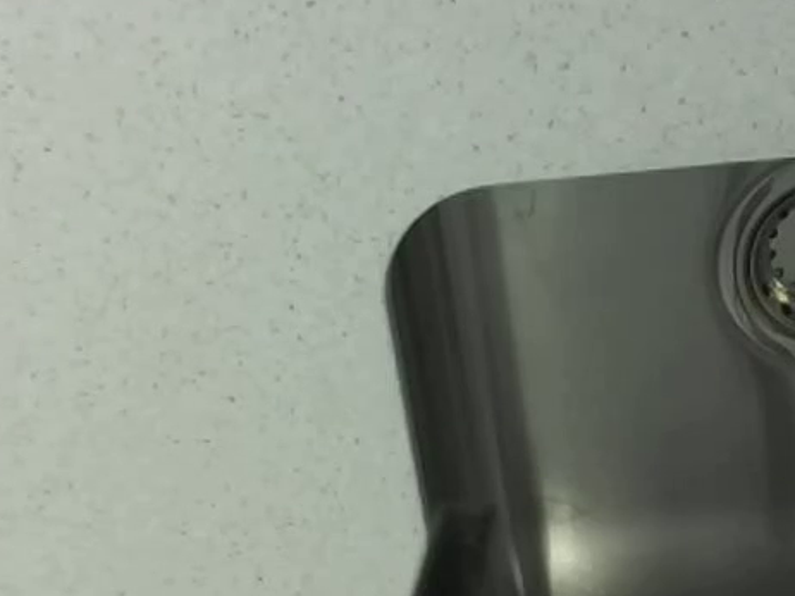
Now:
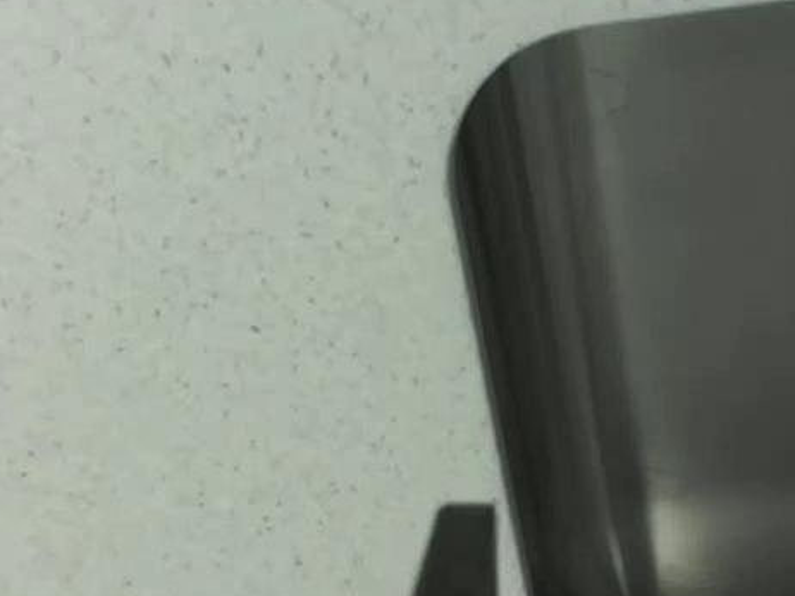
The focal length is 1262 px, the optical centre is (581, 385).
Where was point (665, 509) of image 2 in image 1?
[559, 531]
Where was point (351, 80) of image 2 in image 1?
[314, 217]
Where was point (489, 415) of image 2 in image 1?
[415, 466]
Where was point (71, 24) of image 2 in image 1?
[99, 171]
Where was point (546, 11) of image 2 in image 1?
[461, 173]
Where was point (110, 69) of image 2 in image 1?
[128, 204]
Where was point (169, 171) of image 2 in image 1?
[170, 279]
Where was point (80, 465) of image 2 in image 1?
[87, 500]
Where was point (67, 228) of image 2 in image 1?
[87, 319]
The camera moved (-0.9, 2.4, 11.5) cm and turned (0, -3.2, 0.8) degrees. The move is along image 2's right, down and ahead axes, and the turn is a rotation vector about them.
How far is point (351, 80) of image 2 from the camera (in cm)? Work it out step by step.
Same point in image 1: (314, 217)
Lens distortion: small
Corrected for the turn = (314, 217) rotated by (0, 3.2, -0.8) degrees = (385, 222)
Shift in y = 222 − 80 = 142 px
Pixels from centre = 222 − 385 = -163 px
Depth = (focal length × move down − pixels from centre × move ahead) / shift = (1262 × 2.4 − (-163) × 11.5) / 142 = (3028.8 − (-1874.5)) / 142 = 4903.3 / 142 = 34.5 cm
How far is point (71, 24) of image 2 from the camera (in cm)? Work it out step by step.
Same point in image 1: (99, 171)
Lens distortion: small
Corrected for the turn = (99, 171) rotated by (0, 3.2, -0.8) degrees = (175, 181)
Shift in y = 181 − 24 = 157 px
Pixels from centre = 181 − 385 = -204 px
Depth = (focal length × move down − pixels from centre × move ahead) / shift = (1262 × 2.4 − (-204) × 11.5) / 157 = (3028.8 − (-2346)) / 157 = 5374.8 / 157 = 34.2 cm
